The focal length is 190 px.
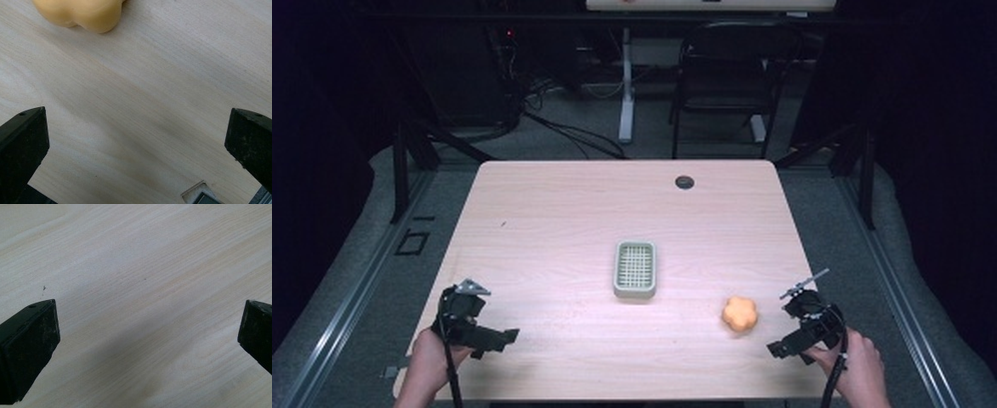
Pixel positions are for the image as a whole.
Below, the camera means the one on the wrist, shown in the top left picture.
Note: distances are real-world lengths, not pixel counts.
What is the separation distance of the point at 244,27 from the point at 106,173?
5.56 inches

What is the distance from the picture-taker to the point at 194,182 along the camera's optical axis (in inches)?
5.49

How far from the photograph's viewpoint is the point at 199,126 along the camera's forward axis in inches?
5.35

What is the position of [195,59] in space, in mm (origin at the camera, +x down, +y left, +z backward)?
(-29, -40, -132)

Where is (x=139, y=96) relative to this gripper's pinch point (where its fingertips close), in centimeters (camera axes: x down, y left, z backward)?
(-1.0, -0.3, -2.0)

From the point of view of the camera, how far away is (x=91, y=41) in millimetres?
128

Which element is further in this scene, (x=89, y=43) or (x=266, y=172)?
(x=89, y=43)

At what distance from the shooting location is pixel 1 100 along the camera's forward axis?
13.0 centimetres

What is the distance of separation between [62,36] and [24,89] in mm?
49

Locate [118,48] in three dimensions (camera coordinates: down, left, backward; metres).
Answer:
(-0.037, 0.013, -0.129)

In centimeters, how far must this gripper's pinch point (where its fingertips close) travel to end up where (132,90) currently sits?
2.4

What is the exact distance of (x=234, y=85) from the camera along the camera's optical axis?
0.439ft

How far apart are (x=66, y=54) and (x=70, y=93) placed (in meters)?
0.03

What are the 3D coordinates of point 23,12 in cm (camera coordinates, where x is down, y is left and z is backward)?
(-6.4, 8.1, -12.5)

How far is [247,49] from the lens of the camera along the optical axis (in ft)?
0.43

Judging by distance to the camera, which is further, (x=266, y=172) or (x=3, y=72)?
(x=3, y=72)

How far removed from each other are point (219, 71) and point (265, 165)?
7.3cm

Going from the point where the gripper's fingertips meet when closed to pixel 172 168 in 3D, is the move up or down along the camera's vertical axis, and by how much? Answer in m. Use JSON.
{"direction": "down", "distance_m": 0.043}

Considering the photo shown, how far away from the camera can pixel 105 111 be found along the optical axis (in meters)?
0.13

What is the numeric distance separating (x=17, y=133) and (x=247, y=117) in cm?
9.2

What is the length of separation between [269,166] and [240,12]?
0.10 m

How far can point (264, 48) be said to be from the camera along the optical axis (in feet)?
0.43

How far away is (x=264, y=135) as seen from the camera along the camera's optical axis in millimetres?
74

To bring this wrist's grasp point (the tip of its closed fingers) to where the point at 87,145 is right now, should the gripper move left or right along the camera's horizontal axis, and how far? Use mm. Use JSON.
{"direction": "left", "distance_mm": 35}
